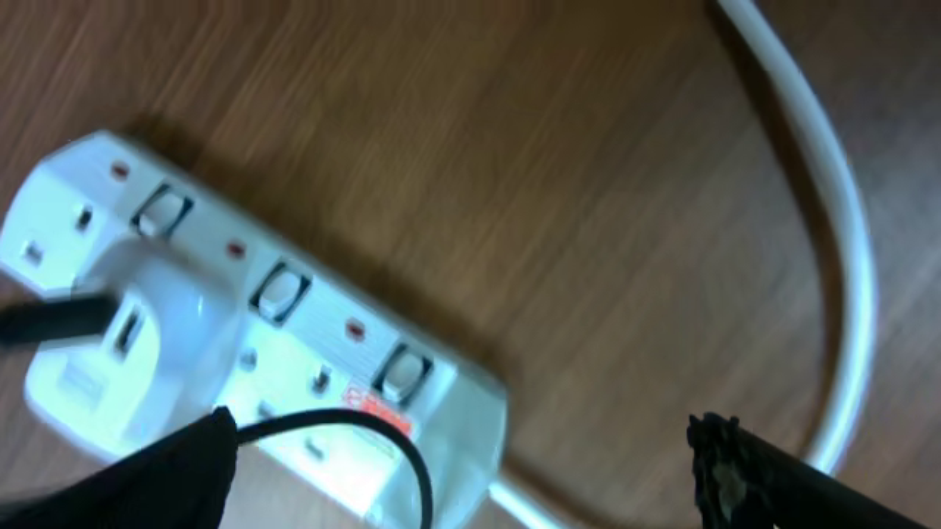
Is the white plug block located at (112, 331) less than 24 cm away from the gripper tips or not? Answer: Yes.
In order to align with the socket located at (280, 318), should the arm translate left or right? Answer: My answer: left.
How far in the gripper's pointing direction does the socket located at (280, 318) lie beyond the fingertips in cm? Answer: Around 7.7 cm to go.
